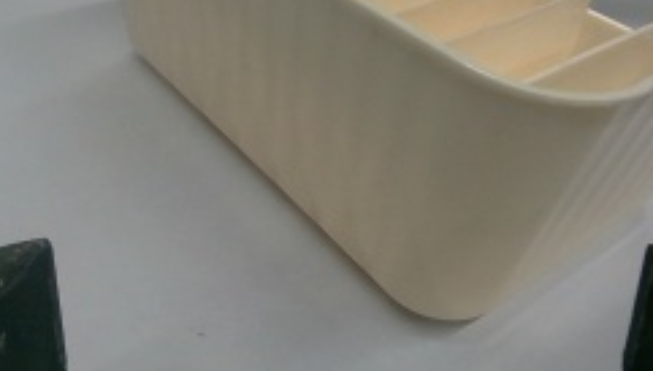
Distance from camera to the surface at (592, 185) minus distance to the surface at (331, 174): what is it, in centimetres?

My estimate is -4.6 centimetres.

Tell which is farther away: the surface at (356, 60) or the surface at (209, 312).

The more distant is the surface at (209, 312).

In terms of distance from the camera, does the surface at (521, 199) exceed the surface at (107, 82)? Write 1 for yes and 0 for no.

0

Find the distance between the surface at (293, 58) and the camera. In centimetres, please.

Maybe 25.2 centimetres.

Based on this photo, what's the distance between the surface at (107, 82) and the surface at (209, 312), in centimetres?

Approximately 19.3 centimetres.

